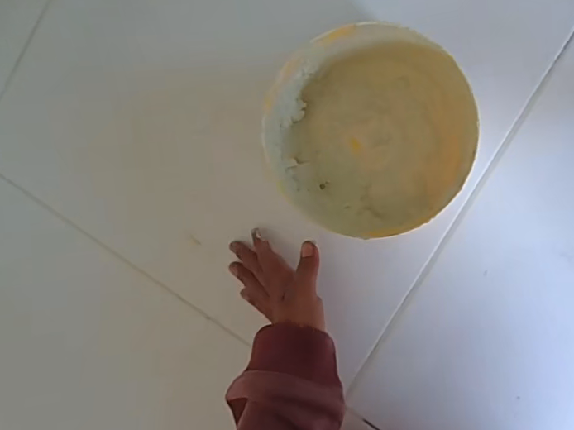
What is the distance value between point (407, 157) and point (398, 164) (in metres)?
0.011

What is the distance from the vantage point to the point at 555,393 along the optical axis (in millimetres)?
463

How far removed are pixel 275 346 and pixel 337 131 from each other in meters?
0.211

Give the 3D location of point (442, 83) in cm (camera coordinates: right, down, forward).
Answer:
(14.6, -12.3, 45.0)

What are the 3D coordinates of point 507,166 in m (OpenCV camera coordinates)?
(0.211, -0.046, 0.456)

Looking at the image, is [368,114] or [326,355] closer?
[326,355]

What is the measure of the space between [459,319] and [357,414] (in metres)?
0.138

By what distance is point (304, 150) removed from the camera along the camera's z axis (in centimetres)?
48.4

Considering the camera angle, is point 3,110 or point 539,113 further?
point 3,110

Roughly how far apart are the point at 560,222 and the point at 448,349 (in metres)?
0.163

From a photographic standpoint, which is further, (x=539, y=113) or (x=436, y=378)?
(x=436, y=378)

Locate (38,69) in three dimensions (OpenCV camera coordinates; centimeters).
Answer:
(-27.5, -16.2, 55.4)

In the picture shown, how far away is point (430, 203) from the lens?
1.502 ft

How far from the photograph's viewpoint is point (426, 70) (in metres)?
0.454

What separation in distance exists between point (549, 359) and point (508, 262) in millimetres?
100

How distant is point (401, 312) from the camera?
489 mm

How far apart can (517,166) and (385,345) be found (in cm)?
21.6

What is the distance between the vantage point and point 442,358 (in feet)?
1.599

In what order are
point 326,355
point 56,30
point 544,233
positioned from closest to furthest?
1. point 326,355
2. point 544,233
3. point 56,30

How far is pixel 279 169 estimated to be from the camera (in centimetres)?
43.3

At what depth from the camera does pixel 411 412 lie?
494 mm

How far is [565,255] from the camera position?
454mm

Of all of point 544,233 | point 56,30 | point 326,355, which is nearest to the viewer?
point 326,355
